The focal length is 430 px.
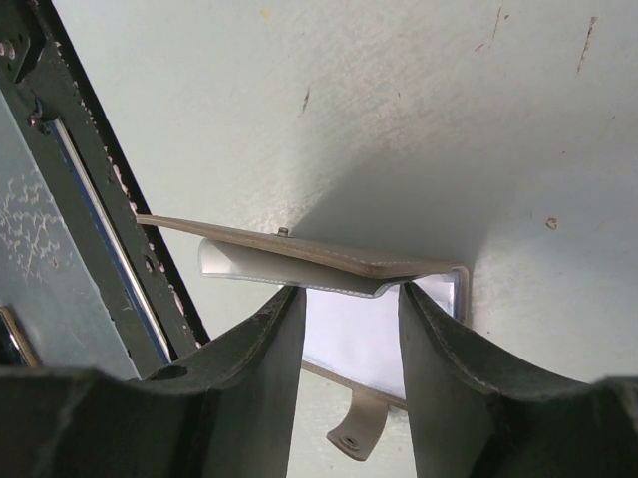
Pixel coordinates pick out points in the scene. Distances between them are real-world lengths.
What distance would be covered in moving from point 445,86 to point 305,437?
0.761 feet

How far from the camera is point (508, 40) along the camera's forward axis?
13.5 cm

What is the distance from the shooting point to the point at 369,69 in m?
0.171

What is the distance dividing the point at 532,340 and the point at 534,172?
0.066m

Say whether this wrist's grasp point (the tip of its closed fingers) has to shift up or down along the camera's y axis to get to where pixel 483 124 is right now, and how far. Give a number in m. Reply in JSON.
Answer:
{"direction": "up", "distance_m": 0.058}

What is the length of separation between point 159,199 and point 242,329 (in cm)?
22.6

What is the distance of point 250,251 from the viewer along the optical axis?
0.162 metres

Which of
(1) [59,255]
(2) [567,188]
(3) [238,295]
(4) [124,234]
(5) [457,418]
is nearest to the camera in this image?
(5) [457,418]

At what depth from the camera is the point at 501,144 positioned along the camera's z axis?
14.6cm

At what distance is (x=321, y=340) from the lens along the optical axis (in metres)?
0.232

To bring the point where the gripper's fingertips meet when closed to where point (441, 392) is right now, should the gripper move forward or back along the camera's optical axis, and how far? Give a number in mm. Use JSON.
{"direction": "back", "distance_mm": 74}

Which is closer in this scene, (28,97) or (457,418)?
(457,418)

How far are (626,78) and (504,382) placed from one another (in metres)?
0.108

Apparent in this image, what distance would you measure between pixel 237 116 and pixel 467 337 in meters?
0.176

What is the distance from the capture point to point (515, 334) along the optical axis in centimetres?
16.5

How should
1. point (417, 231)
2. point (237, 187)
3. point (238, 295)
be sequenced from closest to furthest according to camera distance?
point (417, 231) < point (237, 187) < point (238, 295)

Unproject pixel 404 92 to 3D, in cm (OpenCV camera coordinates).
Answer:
(3.3, -5.7, 16.4)

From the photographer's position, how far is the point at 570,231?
14.1 centimetres

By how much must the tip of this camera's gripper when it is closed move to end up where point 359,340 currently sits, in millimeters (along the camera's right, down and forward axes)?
(9, 34, 65)

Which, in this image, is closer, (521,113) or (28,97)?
(521,113)

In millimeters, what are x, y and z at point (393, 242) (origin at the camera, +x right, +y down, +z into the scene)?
(33, 2, 189)

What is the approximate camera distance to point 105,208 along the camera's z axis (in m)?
0.353

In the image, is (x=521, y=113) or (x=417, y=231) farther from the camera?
(x=417, y=231)

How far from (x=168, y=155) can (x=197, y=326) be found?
12.6 centimetres

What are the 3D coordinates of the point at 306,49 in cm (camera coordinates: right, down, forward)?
(-0.5, -8.2, 18.7)

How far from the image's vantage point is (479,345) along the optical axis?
8.6 cm

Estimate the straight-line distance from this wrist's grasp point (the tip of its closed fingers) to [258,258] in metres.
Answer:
0.035
